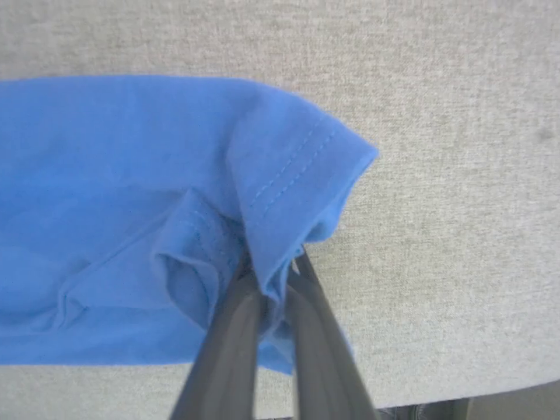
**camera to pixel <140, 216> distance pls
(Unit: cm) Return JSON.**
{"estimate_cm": 11.1}

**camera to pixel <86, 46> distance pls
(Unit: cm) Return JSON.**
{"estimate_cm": 10.1}

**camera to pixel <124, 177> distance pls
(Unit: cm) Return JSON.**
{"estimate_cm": 10.7}

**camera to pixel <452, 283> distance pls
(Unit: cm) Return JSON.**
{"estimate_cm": 14.9}

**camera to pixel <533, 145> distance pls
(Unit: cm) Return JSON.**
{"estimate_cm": 13.2}

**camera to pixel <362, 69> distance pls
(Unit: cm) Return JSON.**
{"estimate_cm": 11.5}

